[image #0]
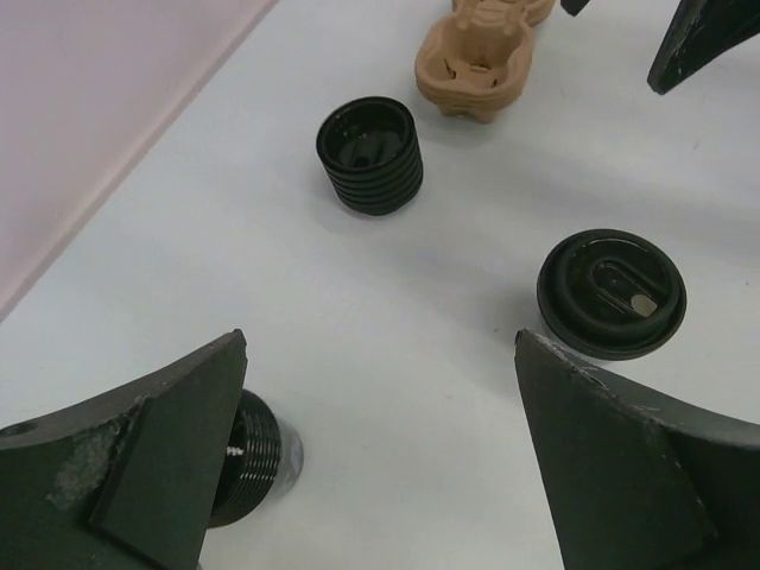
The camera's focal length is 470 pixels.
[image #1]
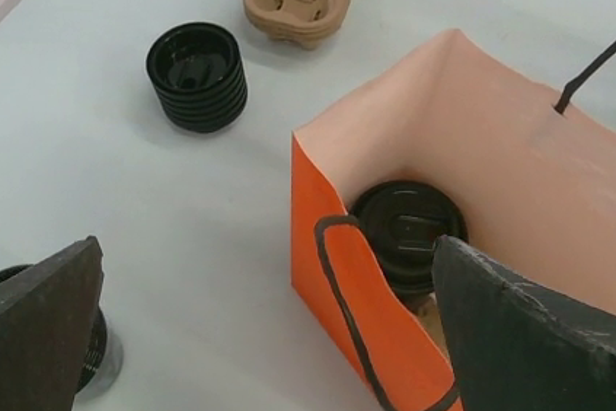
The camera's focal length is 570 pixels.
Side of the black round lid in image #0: right.
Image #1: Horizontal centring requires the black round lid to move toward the left.
